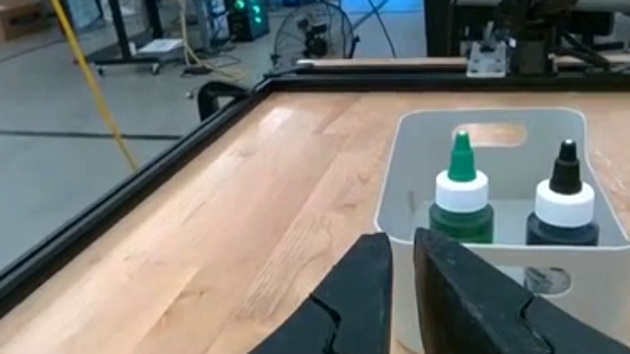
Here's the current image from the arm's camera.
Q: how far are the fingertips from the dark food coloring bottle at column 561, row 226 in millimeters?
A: 184 mm
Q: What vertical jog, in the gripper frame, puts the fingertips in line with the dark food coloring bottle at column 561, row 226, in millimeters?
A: 71 mm down
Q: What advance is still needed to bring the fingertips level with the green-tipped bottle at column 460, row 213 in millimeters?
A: 162 mm
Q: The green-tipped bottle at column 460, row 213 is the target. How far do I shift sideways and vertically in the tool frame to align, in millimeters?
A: 49 mm right, then 74 mm down
